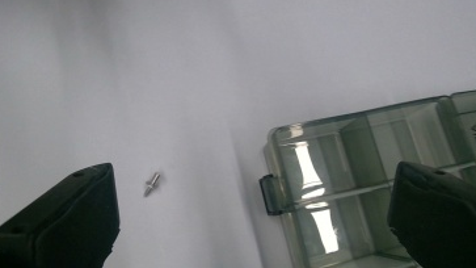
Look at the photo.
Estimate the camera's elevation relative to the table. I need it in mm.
The camera is at 209 mm.
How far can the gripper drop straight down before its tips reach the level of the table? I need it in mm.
I'd estimate 99 mm.
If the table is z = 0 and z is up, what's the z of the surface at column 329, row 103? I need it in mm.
It's 0 mm up.
